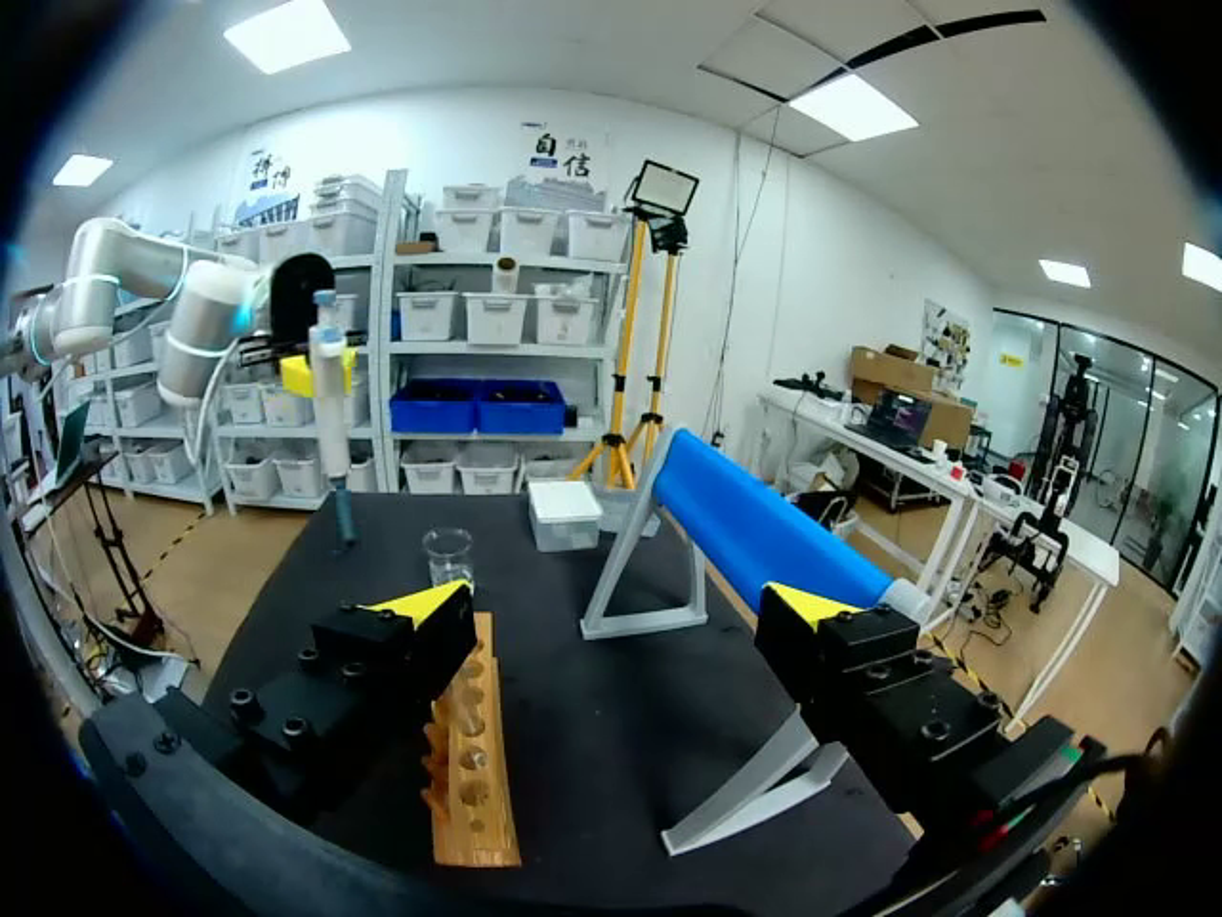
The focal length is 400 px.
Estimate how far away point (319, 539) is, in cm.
53.1
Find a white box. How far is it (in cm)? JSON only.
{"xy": [566, 514], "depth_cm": 61.8}
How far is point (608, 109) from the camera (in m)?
1.885
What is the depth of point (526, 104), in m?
1.752
